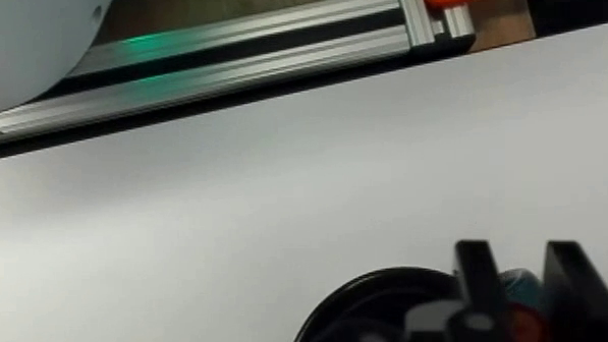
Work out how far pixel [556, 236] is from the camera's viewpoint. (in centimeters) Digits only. 39.4
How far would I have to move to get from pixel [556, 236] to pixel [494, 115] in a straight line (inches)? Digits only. 2.9
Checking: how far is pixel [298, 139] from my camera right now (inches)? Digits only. 15.8
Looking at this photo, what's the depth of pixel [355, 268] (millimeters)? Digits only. 391
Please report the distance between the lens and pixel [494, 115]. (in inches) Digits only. 15.9
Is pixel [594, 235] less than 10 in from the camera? no
